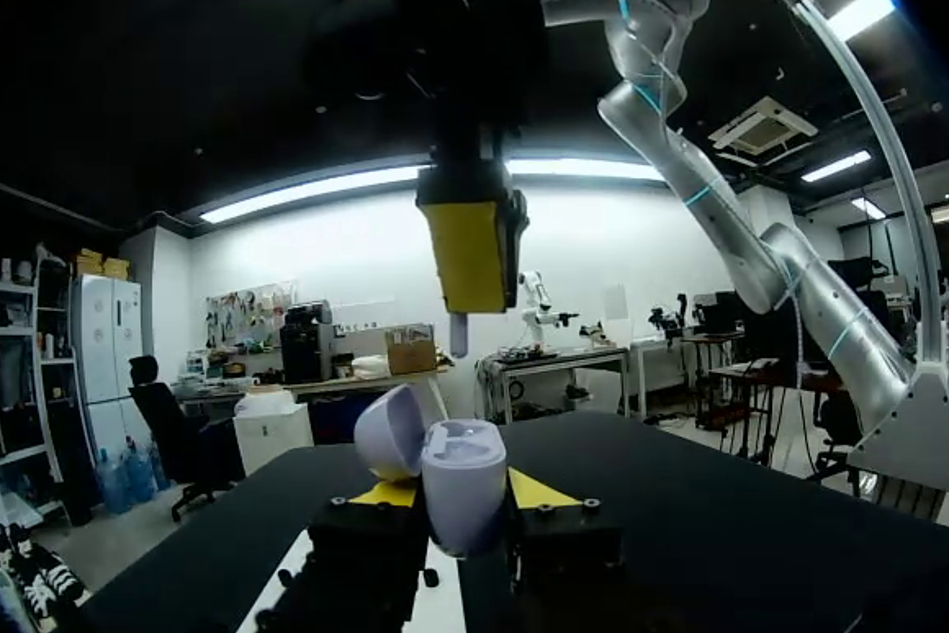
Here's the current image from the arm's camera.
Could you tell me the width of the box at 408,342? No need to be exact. 34 centimetres
